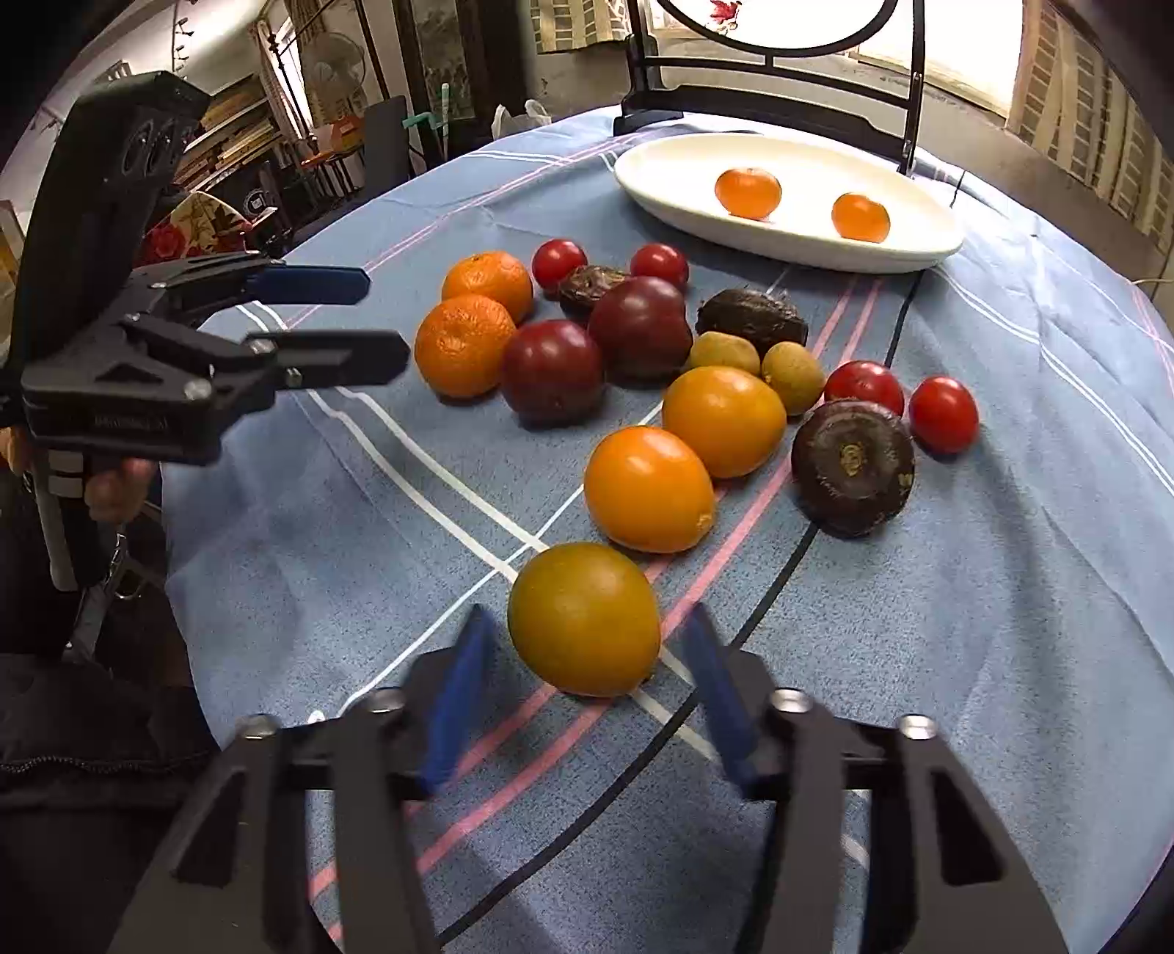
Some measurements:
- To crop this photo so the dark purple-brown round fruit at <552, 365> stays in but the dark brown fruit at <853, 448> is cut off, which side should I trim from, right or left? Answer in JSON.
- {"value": "right"}
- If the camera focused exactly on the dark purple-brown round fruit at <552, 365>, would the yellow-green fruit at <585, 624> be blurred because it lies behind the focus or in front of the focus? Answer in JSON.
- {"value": "in front of the focus"}
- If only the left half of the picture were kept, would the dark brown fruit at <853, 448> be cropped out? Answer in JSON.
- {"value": "yes"}
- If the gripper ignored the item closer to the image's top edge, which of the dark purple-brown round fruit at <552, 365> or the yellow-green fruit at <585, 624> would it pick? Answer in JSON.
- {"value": "the yellow-green fruit"}
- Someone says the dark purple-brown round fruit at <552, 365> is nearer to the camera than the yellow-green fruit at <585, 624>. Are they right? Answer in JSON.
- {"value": "no"}
